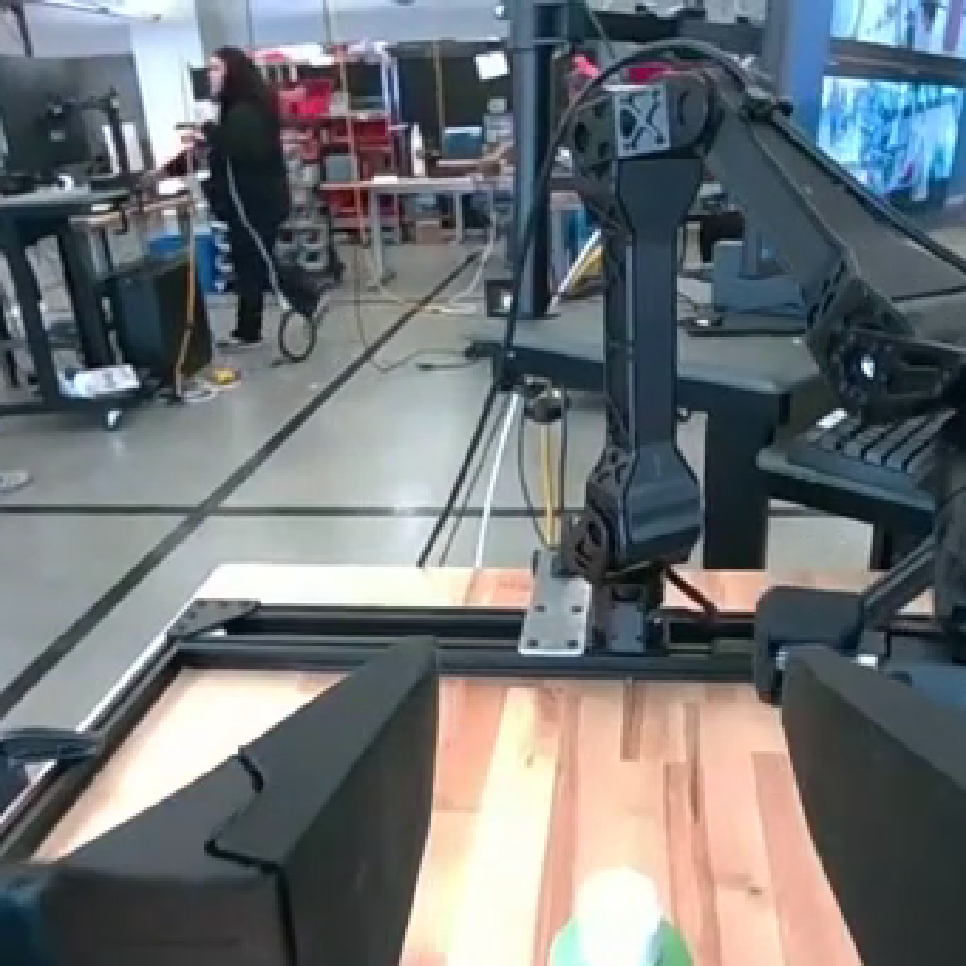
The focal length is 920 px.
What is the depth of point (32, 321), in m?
3.855
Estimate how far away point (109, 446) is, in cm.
381.7
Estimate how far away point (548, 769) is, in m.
0.617
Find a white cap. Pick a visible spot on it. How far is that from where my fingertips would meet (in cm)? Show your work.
Where the fingertips would meet: at (614, 678), depth ≈ 11.0 cm
White cap: at (618, 910), depth ≈ 29.8 cm
Forward = object depth - fingertip depth = 29.8 - 11.0 = 18.8 cm
Right of the fingertips ≈ 1.9 cm
Down from the fingertips ≈ 10.9 cm
Straight-line distance = sqrt(forward^2 + right^2 + down^2) = sqrt(18.8^2 + 1.9^2 + 10.9^2) = 21.8 cm
